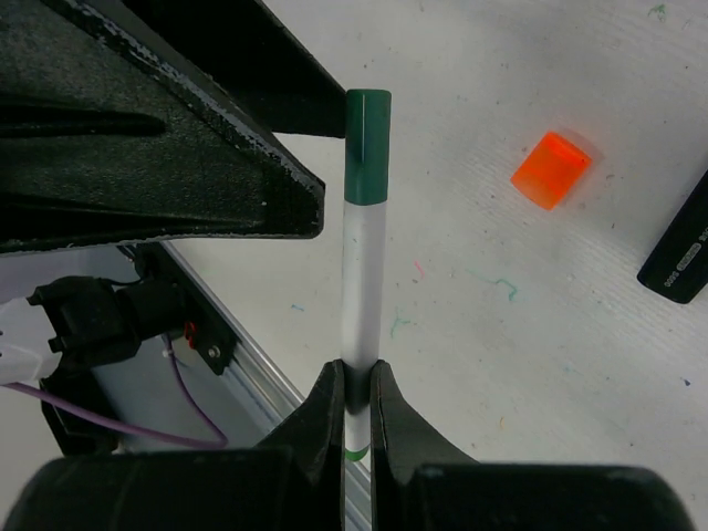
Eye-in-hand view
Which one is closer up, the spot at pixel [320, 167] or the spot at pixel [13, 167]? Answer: spot at pixel [13, 167]
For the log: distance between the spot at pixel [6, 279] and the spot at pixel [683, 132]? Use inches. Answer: 33.2
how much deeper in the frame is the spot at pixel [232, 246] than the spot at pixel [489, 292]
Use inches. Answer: 6.5
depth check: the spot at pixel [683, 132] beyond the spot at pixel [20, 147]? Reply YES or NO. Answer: YES
